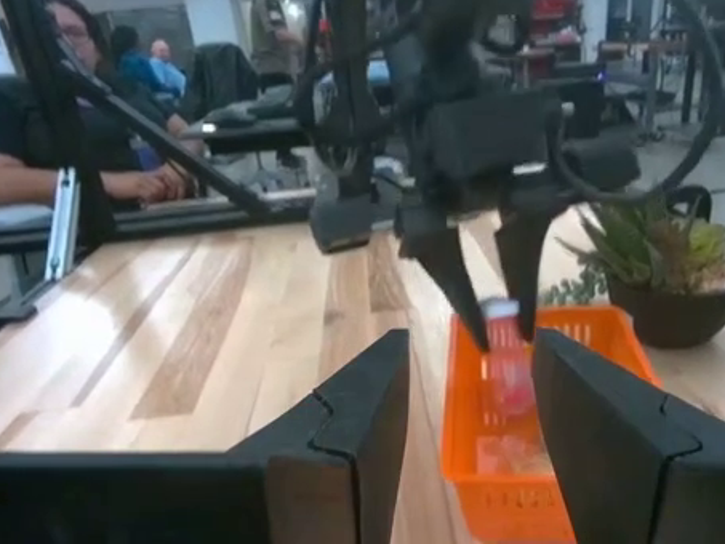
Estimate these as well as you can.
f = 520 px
Q1. Compute the x-y correction (gripper frame, no approach) needed to point the gripper at the bottle at (x=504, y=352). In metres, please. Round it. Answer in a sentence.
A1. Go 0.04 meters right and 0.10 meters down.

Q2. How far in front of the end effector tip, along its axis, is the bottle at (x=504, y=352)? In metres, please. Round it. Tell me briefly.
A2. About 0.16 meters, forward only.

